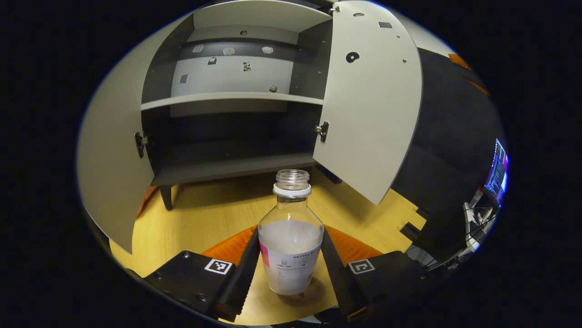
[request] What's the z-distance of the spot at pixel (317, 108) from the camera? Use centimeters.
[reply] 37.0 cm.
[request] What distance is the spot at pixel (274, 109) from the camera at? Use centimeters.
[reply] 51.4 cm.
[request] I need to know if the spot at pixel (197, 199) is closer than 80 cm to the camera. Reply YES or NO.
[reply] YES.
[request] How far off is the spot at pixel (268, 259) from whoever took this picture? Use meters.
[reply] 0.104 m.
